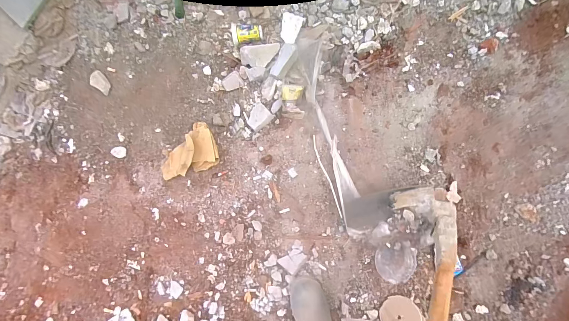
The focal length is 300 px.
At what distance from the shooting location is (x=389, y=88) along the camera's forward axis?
0.857m

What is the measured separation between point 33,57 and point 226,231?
896 millimetres

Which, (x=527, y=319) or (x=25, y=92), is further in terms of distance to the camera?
(x=25, y=92)

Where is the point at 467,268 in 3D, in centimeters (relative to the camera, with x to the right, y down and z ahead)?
(51.3, 30.2, 82.9)

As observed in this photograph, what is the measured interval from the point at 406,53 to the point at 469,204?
46.5 centimetres

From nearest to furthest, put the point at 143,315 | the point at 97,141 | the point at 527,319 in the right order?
the point at 527,319, the point at 143,315, the point at 97,141

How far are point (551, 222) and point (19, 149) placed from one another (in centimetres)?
171.2

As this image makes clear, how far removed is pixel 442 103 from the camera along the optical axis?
2.782 feet

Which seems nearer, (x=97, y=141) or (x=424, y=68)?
(x=424, y=68)

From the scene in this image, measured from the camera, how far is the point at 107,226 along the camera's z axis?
3.064 feet

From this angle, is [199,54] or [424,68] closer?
[424,68]

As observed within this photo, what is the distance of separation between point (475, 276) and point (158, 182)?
971 mm

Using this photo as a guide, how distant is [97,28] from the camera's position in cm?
101.3

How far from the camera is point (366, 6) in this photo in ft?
2.917

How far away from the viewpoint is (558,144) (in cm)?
81.4

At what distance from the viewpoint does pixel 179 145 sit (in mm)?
916

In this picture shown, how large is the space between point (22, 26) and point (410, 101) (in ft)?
4.077

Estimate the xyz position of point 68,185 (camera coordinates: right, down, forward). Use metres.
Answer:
(-0.717, 0.082, 0.983)

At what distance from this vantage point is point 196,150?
0.871 metres

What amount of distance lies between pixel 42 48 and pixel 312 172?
39.64 inches

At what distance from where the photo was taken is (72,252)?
3.107 feet

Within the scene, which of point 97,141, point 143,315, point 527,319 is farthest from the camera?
point 97,141

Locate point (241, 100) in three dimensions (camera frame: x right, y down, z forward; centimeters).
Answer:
(-13.8, -19.2, 95.6)
